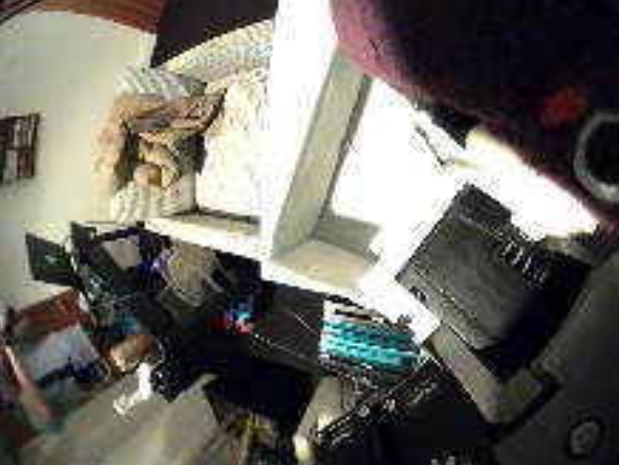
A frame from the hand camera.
Tell me the depth offset from the spot at (376, 180) to the spot at (129, 185). In inches, please.
13.3 inches.
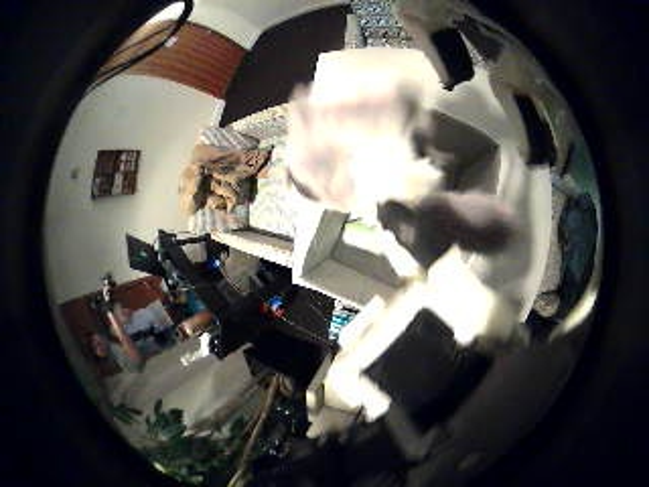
Tell me the depth offset from the spot at (282, 250) to the spot at (266, 279). In inches, please.
13.6 inches.
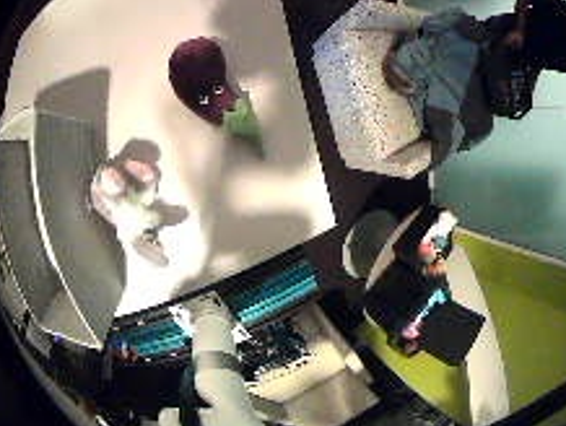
Tell me the depth offset from the spot at (302, 55) to the spot at (497, 266). In inches, please.
6.0 inches.
